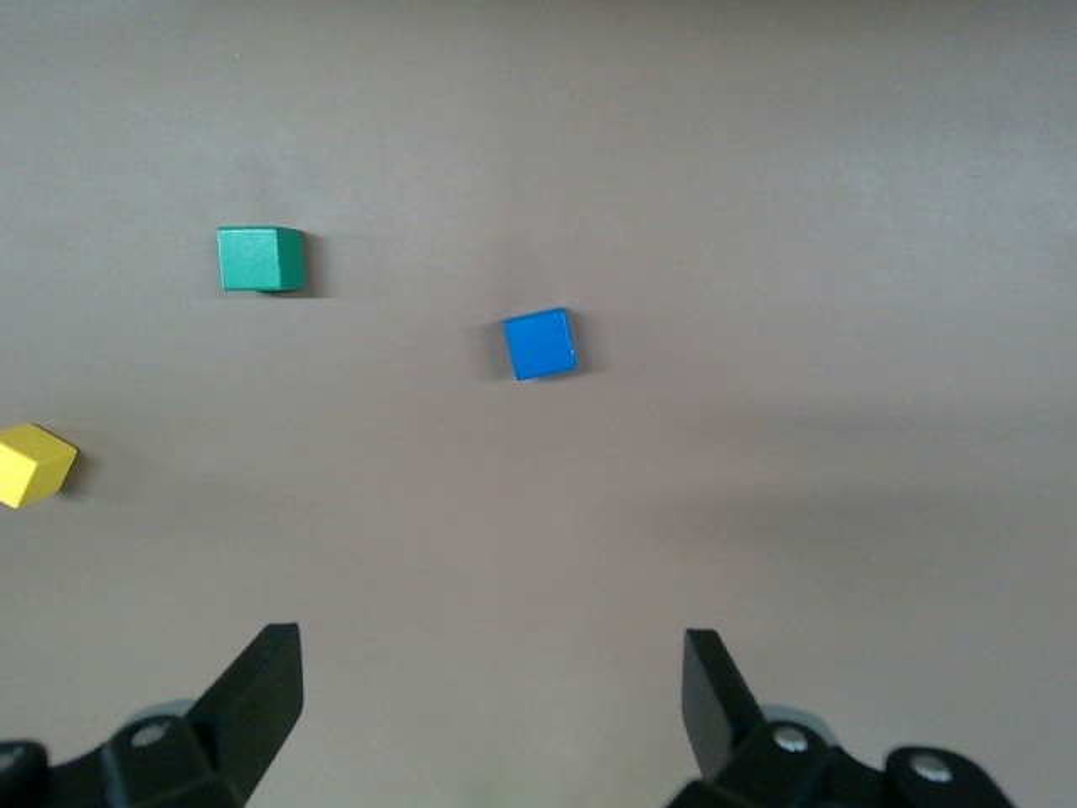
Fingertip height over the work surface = 42 cm
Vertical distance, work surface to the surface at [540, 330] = 5 cm
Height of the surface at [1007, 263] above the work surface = 0 cm
